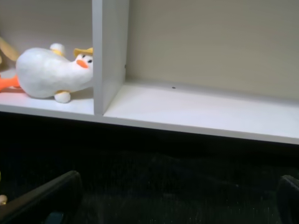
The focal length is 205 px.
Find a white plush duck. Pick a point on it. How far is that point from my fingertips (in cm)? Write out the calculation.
Where the fingertips would meet: at (180, 176), depth ≈ 9.9 cm
White plush duck: at (51, 73), depth ≈ 31.6 cm
Forward = object depth - fingertip depth = 31.6 - 9.9 = 21.7 cm
Right of the fingertips ≈ -20.0 cm
Down from the fingertips ≈ -9.4 cm
Straight-line distance = √(forward² + right² + down²) = √(21.7² + (-20.0)² + (-9.4)²) = 31.0 cm
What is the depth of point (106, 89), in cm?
32.2
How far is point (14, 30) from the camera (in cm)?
44.4
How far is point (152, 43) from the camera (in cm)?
49.6
